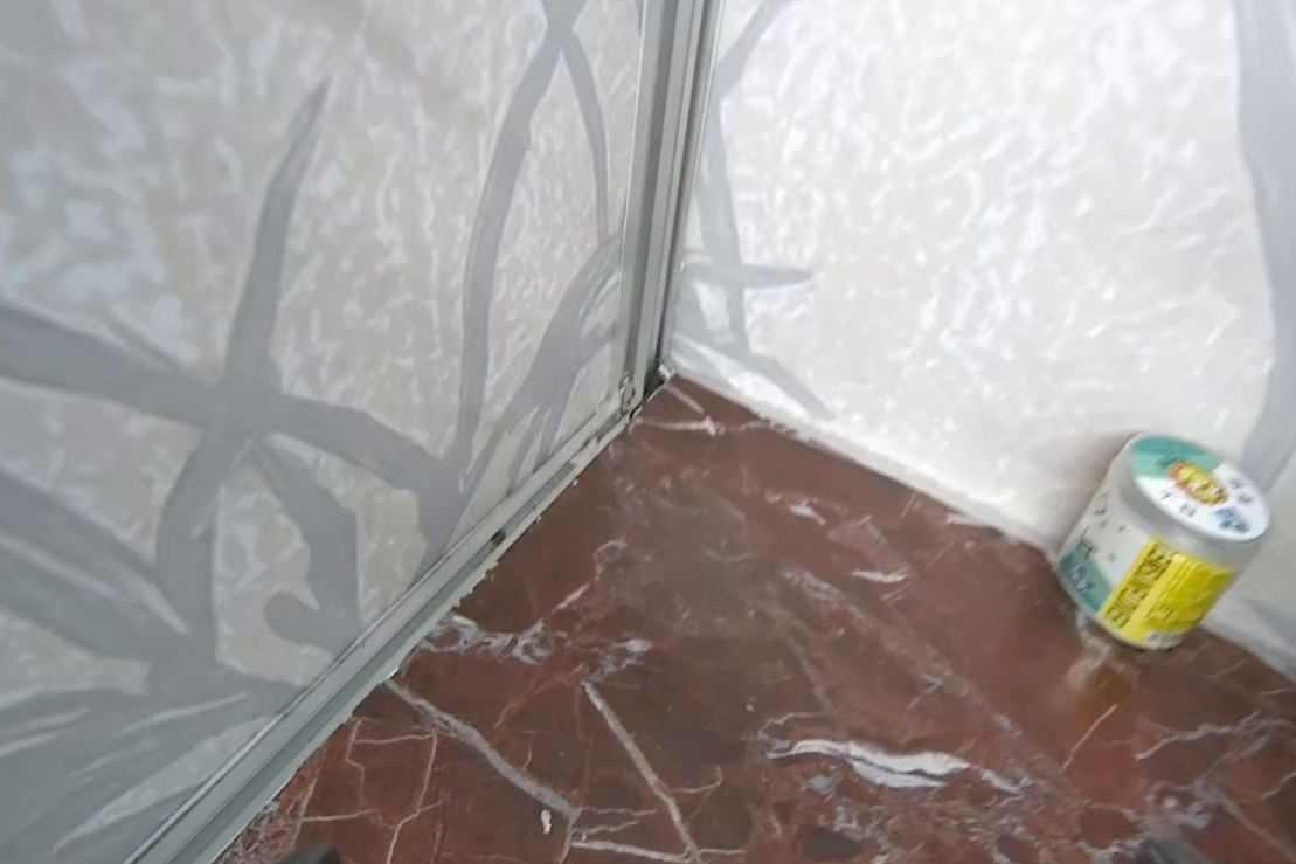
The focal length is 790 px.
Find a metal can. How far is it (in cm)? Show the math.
Position in the image: (1171, 531)
Edge pixels: (1100, 625), (1220, 456)
Size in pixels = √((1220 - 1100)² + (625 - 456)²) = 207 px
Physical size ≈ 11.3 cm
Depth = focal length × physical size / size in pixels = 790 × 11.3 / 207 = 43.1 cm
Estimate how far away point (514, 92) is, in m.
0.370
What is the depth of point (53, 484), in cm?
24.7
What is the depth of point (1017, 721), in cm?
40.6
